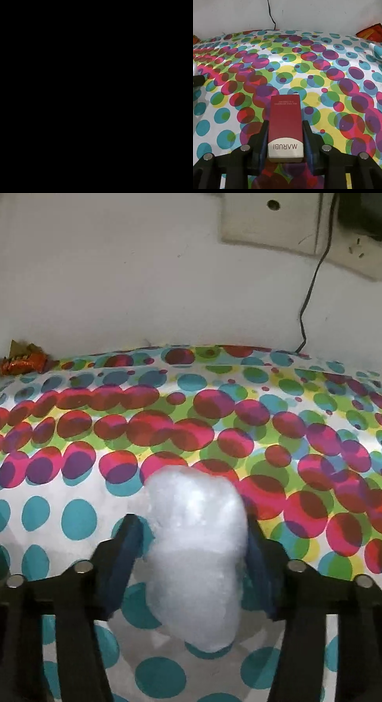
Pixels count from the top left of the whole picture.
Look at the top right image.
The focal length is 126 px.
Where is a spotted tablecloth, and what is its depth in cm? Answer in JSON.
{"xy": [359, 76], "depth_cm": 17.0}
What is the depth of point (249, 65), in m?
0.207
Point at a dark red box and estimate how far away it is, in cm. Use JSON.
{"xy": [285, 119], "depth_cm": 10.4}
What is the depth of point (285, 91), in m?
0.164
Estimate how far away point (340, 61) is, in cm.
19.4
